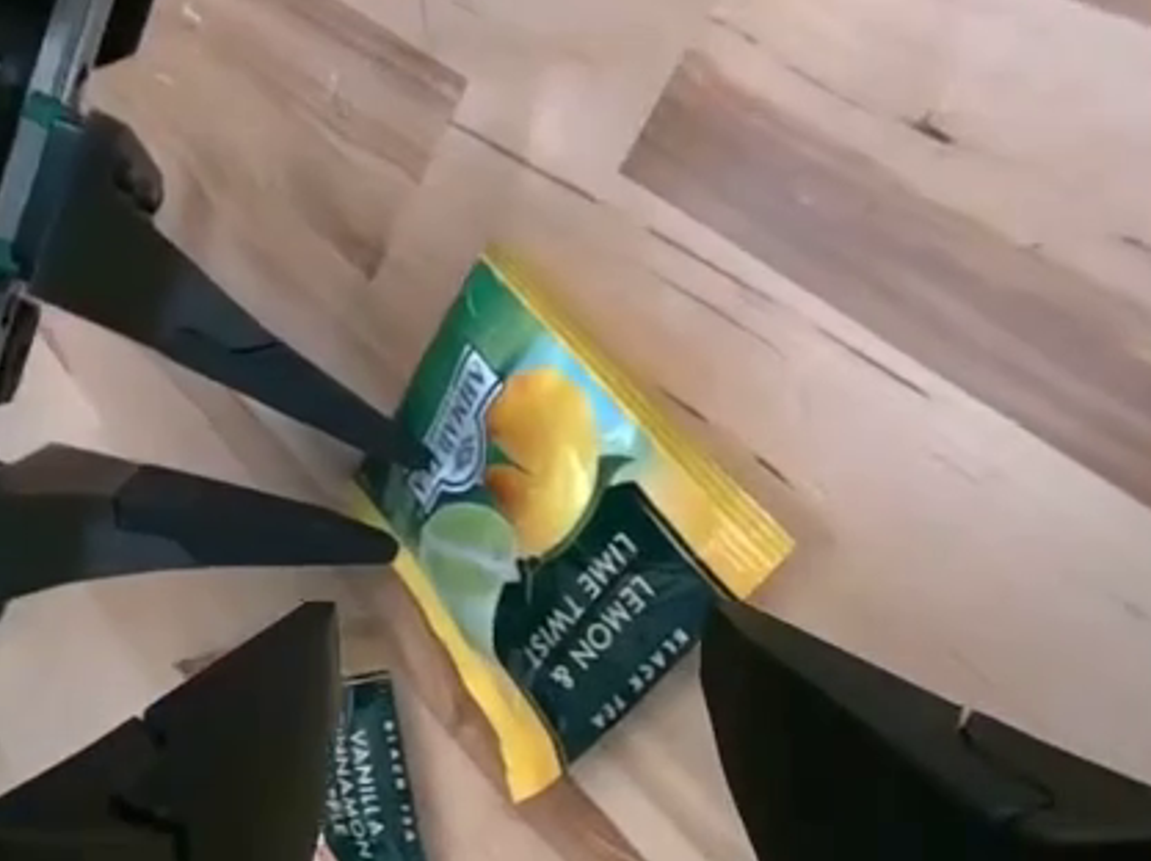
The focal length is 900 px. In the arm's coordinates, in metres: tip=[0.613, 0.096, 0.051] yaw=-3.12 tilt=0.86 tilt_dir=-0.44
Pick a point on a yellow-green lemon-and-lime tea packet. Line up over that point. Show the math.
Yellow-green lemon-and-lime tea packet: pixel (575, 561)
Going straight down, the gripper lands at: (713, 596)
Error right in the picture ~ -0.024 m
Error up in the picture ~ 0.004 m
Picture right, in the arm's axes = (cos(yaw), sin(yaw)) = (cos(-3.12), sin(-3.12)) = (-1.000, -0.022)
Picture up, in the arm's axes = (-sin(yaw), cos(yaw)) = (0.022, -1.000)
Move = error right * picture right + error up * picture up = -0.024 * (-1.000, -0.022) + 0.004 * (0.022, -1.000) = (0.024, -0.003) m
Target = tip + move = (0.613, 0.096) + (0.024, -0.003) = (0.637, 0.093) m
Length of the move = sqrt(0.024**2 + (-0.003)**2) = 0.024 m
Lined up before the move (within 0.02 m)? 0.024 >= 0.02, so no
